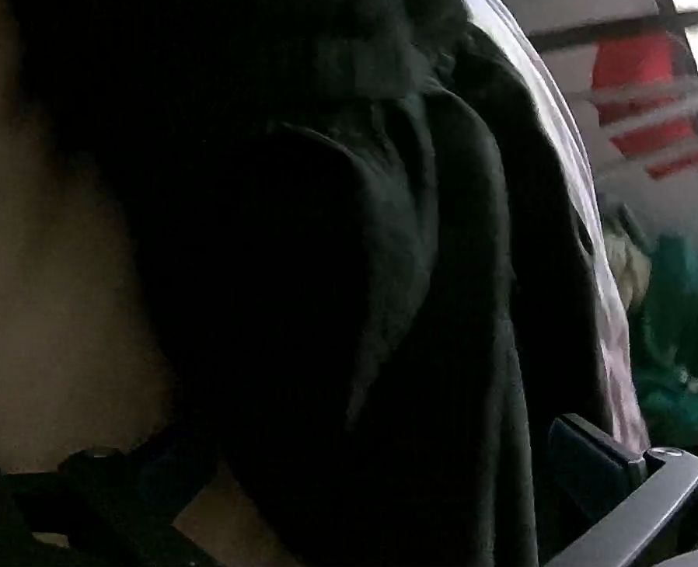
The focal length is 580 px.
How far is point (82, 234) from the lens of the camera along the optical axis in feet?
0.454

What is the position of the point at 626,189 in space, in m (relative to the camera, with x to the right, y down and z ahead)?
(0.837, -0.285, 1.592)

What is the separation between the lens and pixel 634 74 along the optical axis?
1.130 m

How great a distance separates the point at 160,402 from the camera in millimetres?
147

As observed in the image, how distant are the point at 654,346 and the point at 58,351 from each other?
1594mm

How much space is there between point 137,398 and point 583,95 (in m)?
1.255

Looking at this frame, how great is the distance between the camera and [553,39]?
895mm

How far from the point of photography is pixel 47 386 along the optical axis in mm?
123

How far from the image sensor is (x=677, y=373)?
137.7cm

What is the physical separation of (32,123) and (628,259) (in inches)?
61.23

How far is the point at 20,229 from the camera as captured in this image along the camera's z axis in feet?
0.409

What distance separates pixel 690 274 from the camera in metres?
1.449

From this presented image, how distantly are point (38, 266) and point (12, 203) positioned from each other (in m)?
0.017

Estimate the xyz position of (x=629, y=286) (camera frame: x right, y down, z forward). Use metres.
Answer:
(0.757, 0.007, 1.440)

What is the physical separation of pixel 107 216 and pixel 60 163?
0.064 ft

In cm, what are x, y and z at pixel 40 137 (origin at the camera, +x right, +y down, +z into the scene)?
(-8.1, -3.8, 13.2)

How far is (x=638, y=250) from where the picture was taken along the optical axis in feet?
4.839
